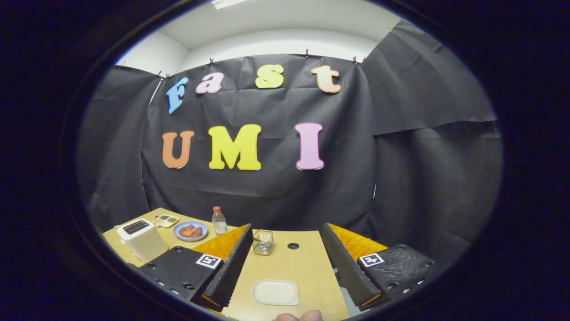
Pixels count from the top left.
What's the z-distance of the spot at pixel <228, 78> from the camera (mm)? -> 817
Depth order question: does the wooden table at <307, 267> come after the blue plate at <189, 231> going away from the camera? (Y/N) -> N
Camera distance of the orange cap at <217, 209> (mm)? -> 525
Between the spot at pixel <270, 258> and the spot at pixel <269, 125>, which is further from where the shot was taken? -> spot at pixel <269, 125>
